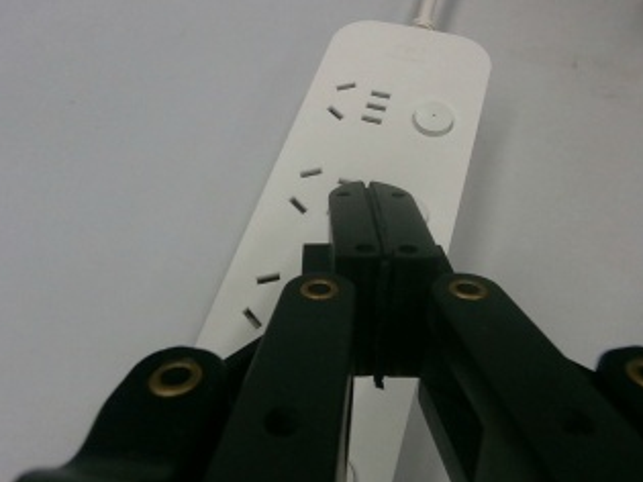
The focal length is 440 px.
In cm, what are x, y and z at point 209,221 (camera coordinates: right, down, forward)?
(-4.8, -0.8, 19.2)

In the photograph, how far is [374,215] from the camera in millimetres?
97

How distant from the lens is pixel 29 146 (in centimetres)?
21.8

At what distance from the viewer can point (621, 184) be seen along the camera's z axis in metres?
0.182

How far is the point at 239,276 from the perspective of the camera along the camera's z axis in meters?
0.147

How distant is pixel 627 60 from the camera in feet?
0.687

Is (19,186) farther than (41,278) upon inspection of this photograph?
Yes

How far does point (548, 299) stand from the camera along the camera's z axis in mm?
165

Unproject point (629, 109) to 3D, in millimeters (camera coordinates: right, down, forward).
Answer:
(141, -60, 197)

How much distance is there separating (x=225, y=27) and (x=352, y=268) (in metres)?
0.209

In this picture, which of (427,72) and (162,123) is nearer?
(427,72)

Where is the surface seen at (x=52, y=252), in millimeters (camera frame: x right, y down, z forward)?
(-115, 5, 192)

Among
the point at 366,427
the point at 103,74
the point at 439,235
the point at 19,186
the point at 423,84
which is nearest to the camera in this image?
the point at 366,427

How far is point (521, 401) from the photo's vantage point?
50 millimetres

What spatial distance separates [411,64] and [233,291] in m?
0.114

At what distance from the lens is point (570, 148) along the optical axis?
0.192 meters

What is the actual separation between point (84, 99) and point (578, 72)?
0.807ft

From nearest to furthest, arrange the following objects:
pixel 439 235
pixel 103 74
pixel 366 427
pixel 366 427 → pixel 439 235 → pixel 103 74

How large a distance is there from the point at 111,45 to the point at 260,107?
0.098 m

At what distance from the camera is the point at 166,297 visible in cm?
17.9

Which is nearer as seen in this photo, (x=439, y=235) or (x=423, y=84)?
(x=439, y=235)

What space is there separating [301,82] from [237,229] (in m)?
0.084

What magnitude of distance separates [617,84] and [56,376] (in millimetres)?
273
